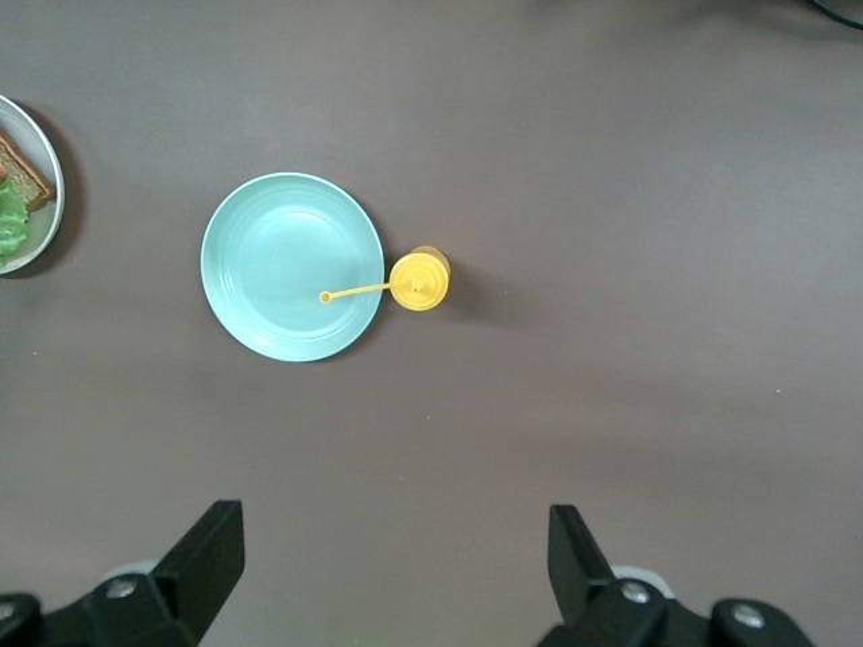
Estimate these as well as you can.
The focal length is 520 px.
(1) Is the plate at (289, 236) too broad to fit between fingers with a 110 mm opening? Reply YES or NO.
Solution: YES
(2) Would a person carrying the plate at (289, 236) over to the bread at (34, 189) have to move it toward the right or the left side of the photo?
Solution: left
